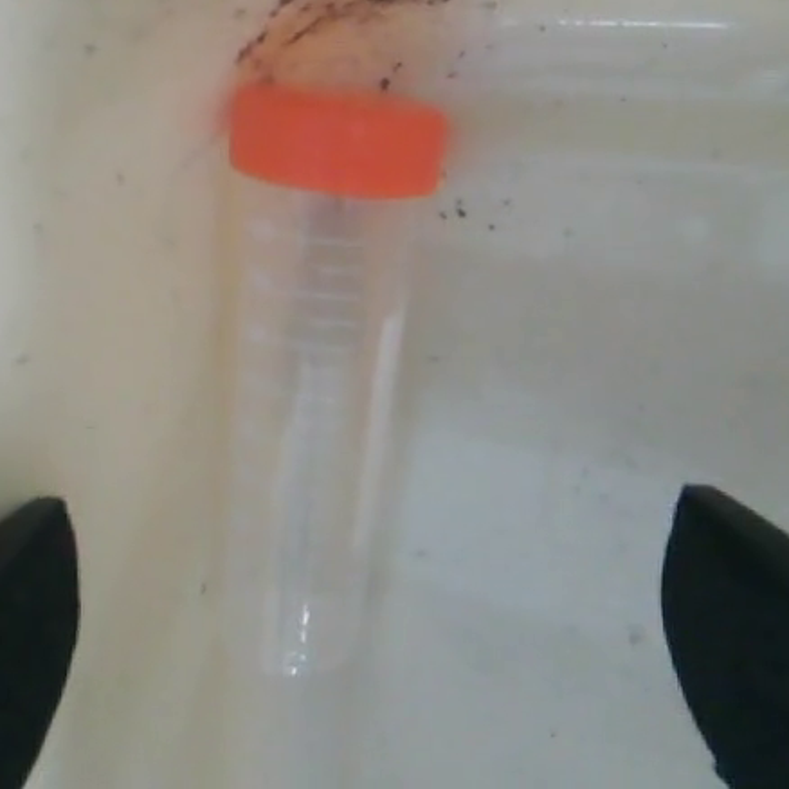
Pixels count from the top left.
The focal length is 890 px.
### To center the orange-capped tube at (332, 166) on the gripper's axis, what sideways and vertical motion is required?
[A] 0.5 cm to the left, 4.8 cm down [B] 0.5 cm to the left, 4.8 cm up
[B] 0.5 cm to the left, 4.8 cm up

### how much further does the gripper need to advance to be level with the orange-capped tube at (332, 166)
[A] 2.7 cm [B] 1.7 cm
[A] 2.7 cm

